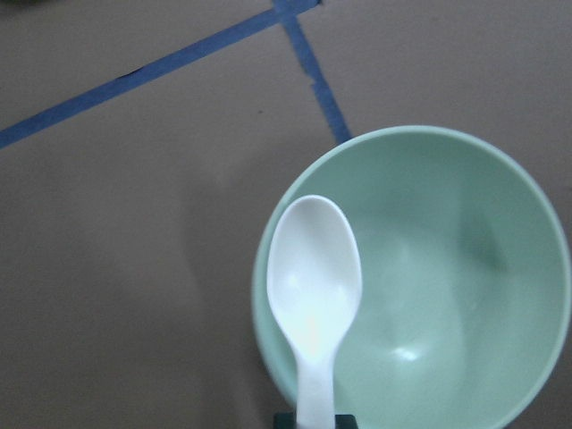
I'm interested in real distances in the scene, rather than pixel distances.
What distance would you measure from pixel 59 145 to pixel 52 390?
0.134 m

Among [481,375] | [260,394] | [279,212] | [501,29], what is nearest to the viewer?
[279,212]

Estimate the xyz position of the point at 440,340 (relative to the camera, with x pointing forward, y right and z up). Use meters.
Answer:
(0.216, 0.080, -0.064)

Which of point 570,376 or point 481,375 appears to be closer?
point 481,375

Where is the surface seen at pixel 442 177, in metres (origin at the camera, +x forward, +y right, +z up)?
(0.203, 0.076, 0.019)

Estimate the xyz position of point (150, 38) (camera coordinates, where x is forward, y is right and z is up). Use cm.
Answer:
(23.9, -7.8, 10.3)

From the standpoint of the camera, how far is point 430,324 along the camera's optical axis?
0.716 feet

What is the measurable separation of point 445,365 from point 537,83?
16.8cm

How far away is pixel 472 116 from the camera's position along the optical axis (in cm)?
23.7

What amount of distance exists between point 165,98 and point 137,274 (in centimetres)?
10.0

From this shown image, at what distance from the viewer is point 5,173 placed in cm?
23.2

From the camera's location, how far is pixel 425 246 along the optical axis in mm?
222

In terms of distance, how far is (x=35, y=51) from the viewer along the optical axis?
23.8 centimetres

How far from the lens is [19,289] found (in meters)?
0.229

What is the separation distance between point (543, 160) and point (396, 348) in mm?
135

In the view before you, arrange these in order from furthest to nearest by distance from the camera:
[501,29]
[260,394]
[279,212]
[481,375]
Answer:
[501,29] > [260,394] > [481,375] > [279,212]

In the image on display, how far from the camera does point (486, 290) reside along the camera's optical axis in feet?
0.690

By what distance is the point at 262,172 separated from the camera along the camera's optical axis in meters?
0.233

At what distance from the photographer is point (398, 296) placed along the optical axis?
0.221m

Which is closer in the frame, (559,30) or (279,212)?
(279,212)

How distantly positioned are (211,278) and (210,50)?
13.0 cm

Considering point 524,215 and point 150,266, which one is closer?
point 524,215

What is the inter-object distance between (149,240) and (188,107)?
0.078 metres
